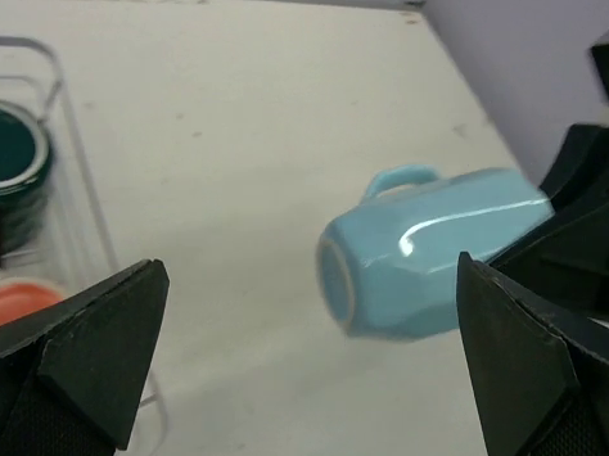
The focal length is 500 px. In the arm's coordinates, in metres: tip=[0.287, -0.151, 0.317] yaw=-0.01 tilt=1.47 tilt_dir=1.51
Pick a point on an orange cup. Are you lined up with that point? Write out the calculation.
Orange cup: at (7, 301)
Going straight down, the gripper lands at: (127, 453)
Gap right in the picture ≈ -0.094 m
Gap up in the picture ≈ 0.047 m
Picture right, in the arm's axes = (cos(yaw), sin(yaw)) = (cos(-0.01), sin(-0.01)) = (1.000, -0.010)
Picture up, in the arm's axes = (-sin(yaw), cos(yaw)) = (0.010, 1.000)
Move = gap right * picture right + gap up * picture up = -0.094 * (1.000, -0.010) + 0.047 * (0.010, 1.000) = (-0.094, 0.048) m
Goal = tip + move = (0.287, -0.151) + (-0.094, 0.048) = (0.193, -0.103) m
Length of the move = sqrt((-0.094)^2 + 0.048^2) = 0.106 m
Lined up (within 0.02 m)? 0.106 >= 0.02, so no
